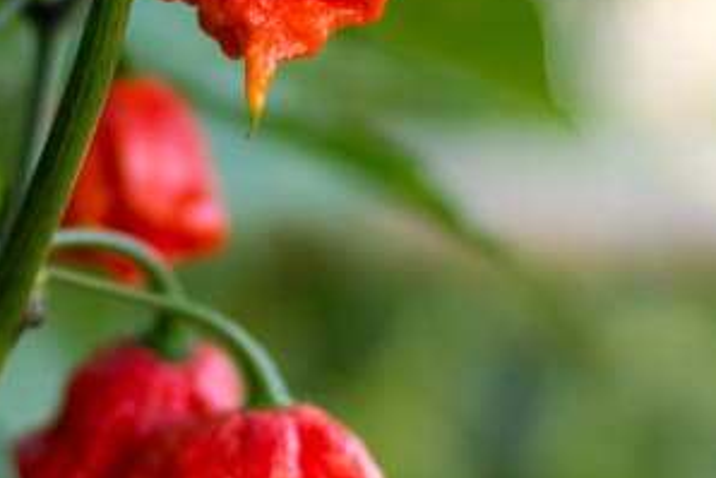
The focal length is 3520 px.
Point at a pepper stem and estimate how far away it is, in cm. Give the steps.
Position in the image: (203, 323)
Edges: (49, 265), (294, 399)
Size in the image = sqrt((294 - 49)^2 + (399 - 265)^2) = 279 px
Physical size: about 4.9 cm
Depth = focal length * physical size / size in the image = 3520 * 4.9 / 279 = 61.8 cm
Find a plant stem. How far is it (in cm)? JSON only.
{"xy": [42, 186], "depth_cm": 52.5}
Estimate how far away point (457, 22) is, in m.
0.727
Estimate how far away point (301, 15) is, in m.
0.545
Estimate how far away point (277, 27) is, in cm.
54.5
